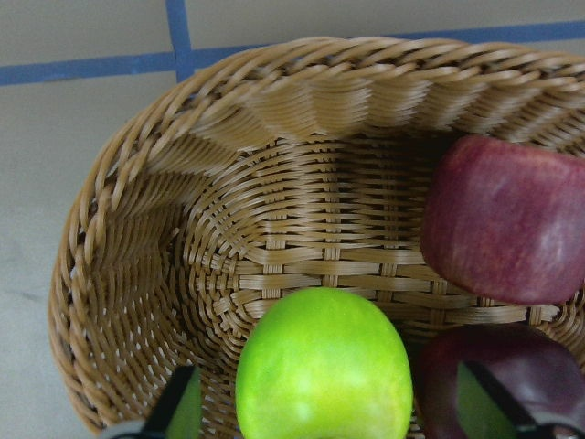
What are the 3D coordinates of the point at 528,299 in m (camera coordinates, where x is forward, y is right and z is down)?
(0.181, 0.100, 0.034)

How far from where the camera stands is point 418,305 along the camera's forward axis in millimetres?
250

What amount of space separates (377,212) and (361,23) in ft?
0.337

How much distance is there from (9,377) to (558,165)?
0.314 metres

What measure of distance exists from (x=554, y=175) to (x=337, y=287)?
122 mm

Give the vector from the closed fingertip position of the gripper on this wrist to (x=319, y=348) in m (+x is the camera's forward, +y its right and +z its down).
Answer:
(0.014, -0.001, -0.005)

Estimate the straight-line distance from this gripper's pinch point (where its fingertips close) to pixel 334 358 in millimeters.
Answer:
14

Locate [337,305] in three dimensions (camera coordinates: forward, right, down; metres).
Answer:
(0.189, 0.019, 0.038)

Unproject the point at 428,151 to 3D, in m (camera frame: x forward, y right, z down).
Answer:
(0.232, 0.073, -0.037)

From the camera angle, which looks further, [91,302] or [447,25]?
[447,25]

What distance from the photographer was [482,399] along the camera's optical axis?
0.125m

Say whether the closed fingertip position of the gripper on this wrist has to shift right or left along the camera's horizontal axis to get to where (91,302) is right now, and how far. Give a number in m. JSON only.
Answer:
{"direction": "left", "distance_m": 0.099}

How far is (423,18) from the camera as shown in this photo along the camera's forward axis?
0.231 metres

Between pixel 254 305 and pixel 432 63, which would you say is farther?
pixel 254 305

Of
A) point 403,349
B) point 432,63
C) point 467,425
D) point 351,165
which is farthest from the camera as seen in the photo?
point 351,165

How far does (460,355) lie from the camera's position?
0.202 metres

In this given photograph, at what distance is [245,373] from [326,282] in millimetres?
77

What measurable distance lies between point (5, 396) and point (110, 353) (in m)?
0.119

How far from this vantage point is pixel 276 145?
22.6 cm

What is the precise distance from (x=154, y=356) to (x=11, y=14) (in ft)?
0.631

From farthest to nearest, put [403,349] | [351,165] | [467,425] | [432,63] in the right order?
[351,165] > [403,349] > [432,63] > [467,425]

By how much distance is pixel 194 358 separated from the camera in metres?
0.248

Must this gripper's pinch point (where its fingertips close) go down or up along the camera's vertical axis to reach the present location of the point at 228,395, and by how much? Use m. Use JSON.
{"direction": "down", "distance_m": 0.046}

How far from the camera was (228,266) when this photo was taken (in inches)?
9.37

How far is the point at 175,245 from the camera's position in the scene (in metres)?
0.233

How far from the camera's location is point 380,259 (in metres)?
0.242

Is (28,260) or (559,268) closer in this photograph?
(559,268)
